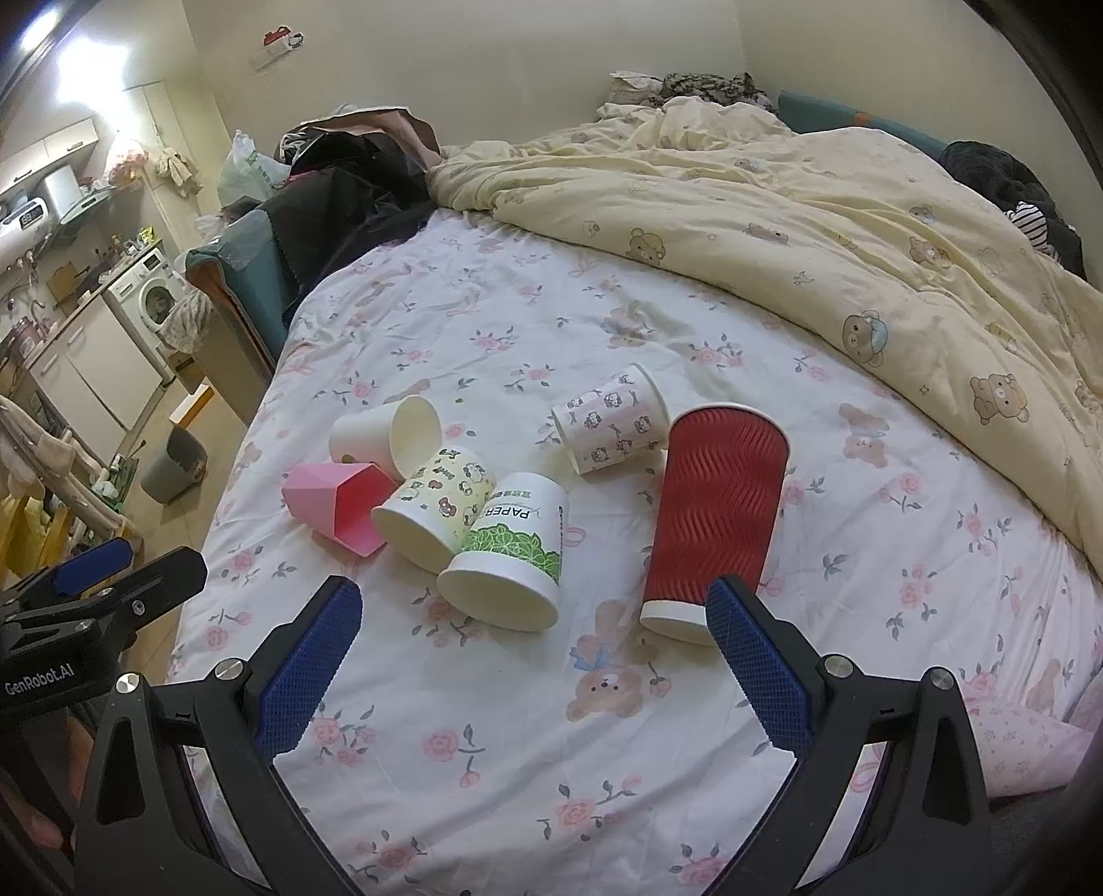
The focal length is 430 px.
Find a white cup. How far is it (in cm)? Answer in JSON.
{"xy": [503, 579], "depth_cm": 21.2}
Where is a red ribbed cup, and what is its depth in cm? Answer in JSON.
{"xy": [729, 455], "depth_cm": 23.1}
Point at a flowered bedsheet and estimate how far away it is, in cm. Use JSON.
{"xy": [465, 757], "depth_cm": 19.9}
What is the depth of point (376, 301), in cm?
56.4
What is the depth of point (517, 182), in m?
0.647
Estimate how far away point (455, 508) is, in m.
0.265
